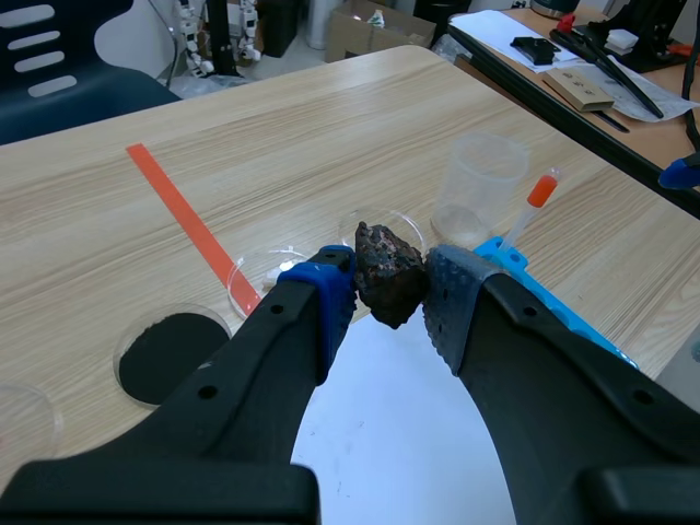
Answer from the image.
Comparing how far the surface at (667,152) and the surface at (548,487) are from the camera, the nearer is the surface at (548,487).
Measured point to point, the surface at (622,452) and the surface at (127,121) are 58 cm apart.
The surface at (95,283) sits 36 cm from the camera.
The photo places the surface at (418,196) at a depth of 49 cm.
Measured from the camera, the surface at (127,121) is 51 cm away.
